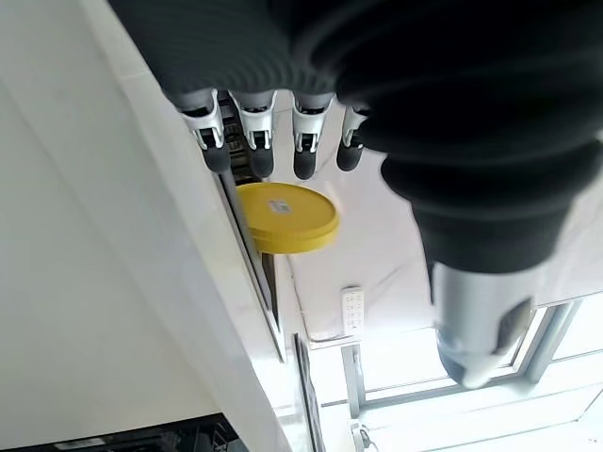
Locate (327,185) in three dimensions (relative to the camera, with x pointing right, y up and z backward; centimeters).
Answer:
(4.9, 14.7, -74.7)

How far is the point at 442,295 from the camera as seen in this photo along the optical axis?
6.7 cm

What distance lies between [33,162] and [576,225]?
1184mm

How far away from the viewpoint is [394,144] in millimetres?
57

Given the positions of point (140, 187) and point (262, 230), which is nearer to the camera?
point (140, 187)

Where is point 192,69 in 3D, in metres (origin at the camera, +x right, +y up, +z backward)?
(-0.028, 0.041, -0.070)

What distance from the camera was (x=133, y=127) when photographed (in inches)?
4.99

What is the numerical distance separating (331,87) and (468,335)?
6.8cm

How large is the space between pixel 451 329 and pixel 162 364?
0.28 m

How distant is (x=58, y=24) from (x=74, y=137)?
0.04 m

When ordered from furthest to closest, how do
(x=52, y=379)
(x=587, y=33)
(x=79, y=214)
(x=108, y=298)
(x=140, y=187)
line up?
(x=52, y=379)
(x=108, y=298)
(x=79, y=214)
(x=140, y=187)
(x=587, y=33)

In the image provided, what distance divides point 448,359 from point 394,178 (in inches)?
1.95

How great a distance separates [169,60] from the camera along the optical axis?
0.221 feet

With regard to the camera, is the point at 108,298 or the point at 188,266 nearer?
the point at 188,266

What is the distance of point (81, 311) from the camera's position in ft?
0.75

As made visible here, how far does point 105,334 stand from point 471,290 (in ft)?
0.93

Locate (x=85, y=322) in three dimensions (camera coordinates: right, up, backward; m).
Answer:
(-0.180, -0.065, -0.236)

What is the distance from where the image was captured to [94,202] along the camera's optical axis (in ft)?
0.46

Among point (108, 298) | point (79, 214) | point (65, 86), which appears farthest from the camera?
point (108, 298)

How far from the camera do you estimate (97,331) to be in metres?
0.24

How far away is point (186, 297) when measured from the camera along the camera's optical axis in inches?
7.05

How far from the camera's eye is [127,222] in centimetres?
14.8
